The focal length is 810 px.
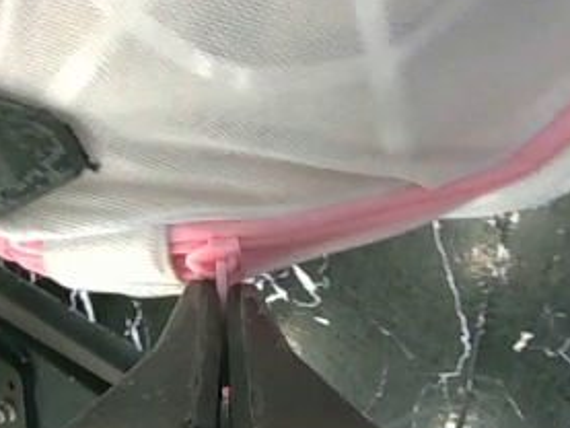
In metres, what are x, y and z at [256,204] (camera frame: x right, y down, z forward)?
(-0.005, -0.002, 0.144)

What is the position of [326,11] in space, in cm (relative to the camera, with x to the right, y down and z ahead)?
(0.6, -3.2, 12.7)

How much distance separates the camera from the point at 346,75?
5.25 inches

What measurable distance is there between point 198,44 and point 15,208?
0.043 meters

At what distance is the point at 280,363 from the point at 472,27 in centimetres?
6.6

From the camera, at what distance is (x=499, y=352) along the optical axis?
264mm

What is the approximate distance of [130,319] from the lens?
1.258 ft

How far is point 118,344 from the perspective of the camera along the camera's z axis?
0.397 metres

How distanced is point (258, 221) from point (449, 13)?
0.048 metres

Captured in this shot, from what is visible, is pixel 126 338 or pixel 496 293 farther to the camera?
pixel 126 338

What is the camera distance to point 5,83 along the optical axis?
0.135 metres

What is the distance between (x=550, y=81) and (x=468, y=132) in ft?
0.055

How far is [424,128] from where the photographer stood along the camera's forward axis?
0.143m

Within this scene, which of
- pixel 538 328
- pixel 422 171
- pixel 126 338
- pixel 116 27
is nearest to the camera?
pixel 116 27

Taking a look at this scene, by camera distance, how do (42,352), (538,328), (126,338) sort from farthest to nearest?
1. (42,352)
2. (126,338)
3. (538,328)

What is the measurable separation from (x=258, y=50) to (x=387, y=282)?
0.165 meters

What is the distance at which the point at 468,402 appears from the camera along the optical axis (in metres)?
0.277

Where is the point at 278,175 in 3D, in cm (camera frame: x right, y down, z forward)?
(-0.1, -0.7, 14.3)

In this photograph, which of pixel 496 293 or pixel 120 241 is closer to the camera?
pixel 120 241

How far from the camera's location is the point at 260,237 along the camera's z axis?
14.6cm

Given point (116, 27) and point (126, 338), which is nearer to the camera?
point (116, 27)

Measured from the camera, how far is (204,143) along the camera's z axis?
139 millimetres

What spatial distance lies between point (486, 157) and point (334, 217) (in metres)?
0.031
